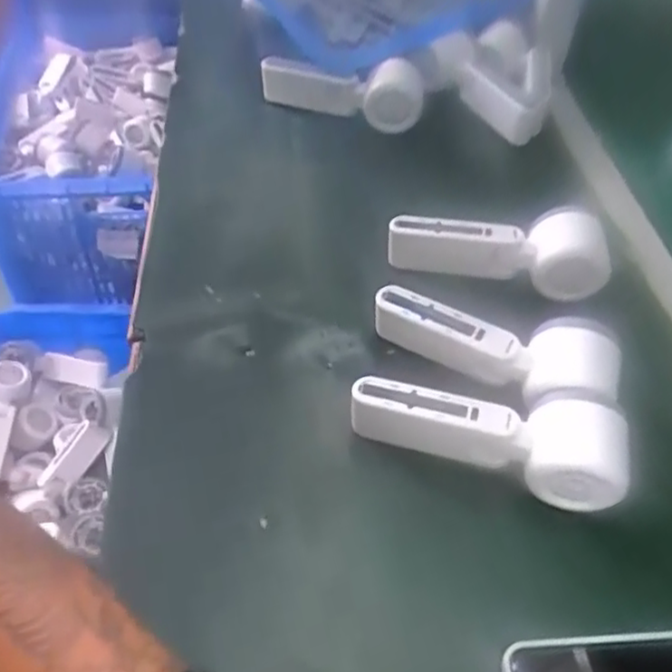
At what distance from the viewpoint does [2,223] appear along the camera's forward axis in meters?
1.055

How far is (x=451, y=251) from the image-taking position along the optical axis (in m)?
0.510

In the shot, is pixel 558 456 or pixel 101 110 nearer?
pixel 558 456

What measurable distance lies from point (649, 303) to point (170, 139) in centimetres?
45.1

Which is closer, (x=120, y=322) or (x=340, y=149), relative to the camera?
(x=340, y=149)

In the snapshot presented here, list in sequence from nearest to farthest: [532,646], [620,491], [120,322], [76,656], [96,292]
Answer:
[76,656] < [532,646] < [620,491] < [120,322] < [96,292]

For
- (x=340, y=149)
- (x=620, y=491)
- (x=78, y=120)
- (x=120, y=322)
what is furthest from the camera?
(x=78, y=120)

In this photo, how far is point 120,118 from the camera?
1.035 meters

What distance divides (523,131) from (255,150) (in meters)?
0.270

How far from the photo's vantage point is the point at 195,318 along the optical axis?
1.615 feet

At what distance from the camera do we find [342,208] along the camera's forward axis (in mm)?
668

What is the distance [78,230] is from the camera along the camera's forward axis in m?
1.037

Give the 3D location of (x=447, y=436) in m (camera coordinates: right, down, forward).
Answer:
(0.069, 0.061, 0.409)

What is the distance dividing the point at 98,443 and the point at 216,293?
43.4 centimetres

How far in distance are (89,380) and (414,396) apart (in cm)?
63.1

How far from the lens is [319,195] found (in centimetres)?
65.6

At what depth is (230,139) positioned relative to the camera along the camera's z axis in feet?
2.071

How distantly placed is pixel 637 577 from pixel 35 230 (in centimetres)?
97.2

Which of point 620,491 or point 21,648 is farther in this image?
point 620,491

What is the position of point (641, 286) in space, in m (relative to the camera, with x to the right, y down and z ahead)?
(0.242, -0.039, 0.527)

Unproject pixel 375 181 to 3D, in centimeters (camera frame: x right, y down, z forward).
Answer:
(4.1, -16.0, 69.0)

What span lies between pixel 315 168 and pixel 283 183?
0.122ft

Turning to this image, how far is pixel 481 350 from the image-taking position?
43.1 centimetres
